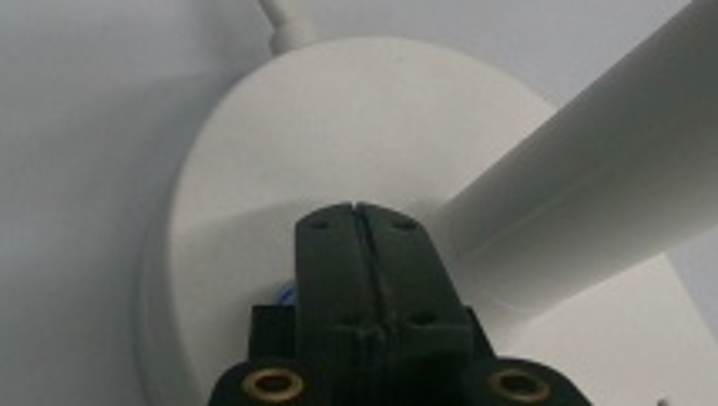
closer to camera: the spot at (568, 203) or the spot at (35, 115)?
spot at (568, 203)

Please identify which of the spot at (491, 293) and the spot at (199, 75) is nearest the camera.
spot at (491, 293)

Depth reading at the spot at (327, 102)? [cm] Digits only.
13.0

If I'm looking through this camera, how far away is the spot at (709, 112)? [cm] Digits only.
7.5

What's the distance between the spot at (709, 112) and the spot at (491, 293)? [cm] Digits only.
3.4

